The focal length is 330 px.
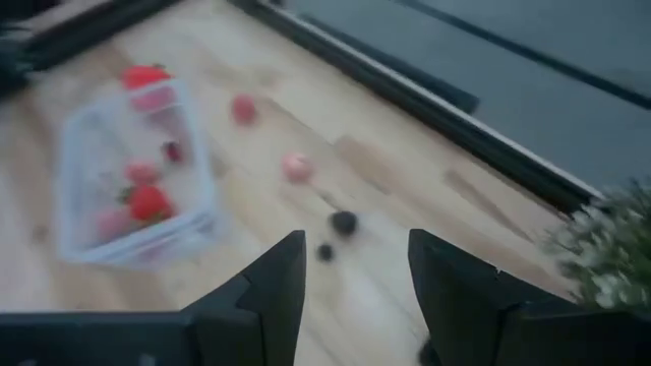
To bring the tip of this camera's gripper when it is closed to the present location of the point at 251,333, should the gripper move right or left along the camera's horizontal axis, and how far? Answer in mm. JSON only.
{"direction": "left", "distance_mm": 23}

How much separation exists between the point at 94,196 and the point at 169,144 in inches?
3.95

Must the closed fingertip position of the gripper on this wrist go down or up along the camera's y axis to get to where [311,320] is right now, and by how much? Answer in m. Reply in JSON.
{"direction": "down", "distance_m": 0.098}

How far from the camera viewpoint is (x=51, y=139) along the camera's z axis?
1.404ft

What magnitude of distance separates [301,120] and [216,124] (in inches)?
4.28

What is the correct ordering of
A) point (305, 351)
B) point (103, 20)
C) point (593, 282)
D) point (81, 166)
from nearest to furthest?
point (593, 282) → point (305, 351) → point (81, 166) → point (103, 20)

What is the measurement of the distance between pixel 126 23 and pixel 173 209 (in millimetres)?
405

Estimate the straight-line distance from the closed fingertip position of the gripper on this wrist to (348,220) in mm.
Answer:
204

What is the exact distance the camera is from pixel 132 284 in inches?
12.38

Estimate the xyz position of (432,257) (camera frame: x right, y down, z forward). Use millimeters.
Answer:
(28, 19, 87)

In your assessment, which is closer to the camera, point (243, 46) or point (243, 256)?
point (243, 256)

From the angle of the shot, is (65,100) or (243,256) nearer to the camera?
(243,256)

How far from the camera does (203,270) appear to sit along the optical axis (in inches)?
12.41

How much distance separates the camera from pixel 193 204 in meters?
0.354

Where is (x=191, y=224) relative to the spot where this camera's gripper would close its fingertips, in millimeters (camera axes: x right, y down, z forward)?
(-116, 13, 150)

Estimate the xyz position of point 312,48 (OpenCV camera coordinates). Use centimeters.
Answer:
(-1.9, -19.3, 46.8)

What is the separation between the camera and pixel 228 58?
0.484 metres

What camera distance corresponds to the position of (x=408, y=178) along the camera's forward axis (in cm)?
34.9

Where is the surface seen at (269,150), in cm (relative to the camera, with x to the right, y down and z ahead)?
(-6.7, -3.9, 38.5)

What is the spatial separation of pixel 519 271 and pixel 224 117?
366mm

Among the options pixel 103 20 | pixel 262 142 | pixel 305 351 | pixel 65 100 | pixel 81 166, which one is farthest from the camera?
pixel 103 20

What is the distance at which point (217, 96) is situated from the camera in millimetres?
444

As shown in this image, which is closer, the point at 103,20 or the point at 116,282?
the point at 116,282

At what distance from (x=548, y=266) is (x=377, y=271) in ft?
0.489

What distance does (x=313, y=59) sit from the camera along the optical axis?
464mm

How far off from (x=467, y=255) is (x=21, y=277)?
16.77 inches

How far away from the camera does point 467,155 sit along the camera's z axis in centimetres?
35.7
